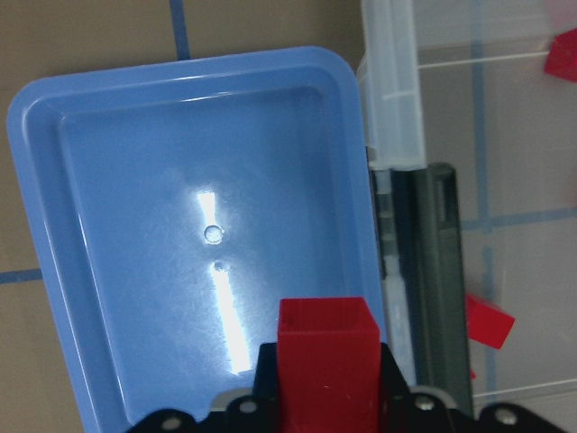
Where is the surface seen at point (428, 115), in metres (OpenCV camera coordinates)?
(0.116, -0.086, 0.351)

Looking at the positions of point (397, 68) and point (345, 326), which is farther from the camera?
point (397, 68)

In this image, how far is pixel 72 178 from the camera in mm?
346

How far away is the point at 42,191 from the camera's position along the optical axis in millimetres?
331

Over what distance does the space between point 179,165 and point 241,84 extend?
0.084 meters

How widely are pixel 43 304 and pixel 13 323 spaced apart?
0.033 metres

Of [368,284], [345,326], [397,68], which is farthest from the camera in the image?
[368,284]

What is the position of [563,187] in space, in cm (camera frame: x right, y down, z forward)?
(24.1, -2.7, 36.8)

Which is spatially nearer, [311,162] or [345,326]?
[345,326]

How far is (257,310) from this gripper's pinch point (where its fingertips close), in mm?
217

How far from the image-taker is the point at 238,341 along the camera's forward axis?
0.377 meters

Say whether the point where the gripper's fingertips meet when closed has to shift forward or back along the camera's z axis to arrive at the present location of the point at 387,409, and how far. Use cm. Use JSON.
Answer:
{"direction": "back", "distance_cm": 3.9}

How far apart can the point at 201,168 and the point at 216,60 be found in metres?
0.086

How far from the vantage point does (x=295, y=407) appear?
0.130m

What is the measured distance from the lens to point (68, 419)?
1.262 feet

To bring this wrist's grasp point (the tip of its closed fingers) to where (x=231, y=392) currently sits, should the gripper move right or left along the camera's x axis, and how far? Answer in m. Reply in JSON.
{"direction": "left", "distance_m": 0.030}

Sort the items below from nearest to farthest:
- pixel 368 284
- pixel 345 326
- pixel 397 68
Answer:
1. pixel 345 326
2. pixel 397 68
3. pixel 368 284

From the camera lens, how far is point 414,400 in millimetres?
113

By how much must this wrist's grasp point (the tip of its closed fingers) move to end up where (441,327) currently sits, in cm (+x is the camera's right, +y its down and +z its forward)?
(5.7, -0.7, 3.2)

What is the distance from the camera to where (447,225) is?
18.5 centimetres

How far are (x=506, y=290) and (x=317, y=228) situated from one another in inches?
7.27

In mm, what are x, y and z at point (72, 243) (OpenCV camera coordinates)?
(-183, 21, 350)

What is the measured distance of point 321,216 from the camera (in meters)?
0.357

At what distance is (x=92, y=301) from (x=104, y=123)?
0.152m

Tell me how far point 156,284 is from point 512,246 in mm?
318

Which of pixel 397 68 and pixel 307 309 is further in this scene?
pixel 397 68

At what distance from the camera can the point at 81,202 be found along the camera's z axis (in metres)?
0.350
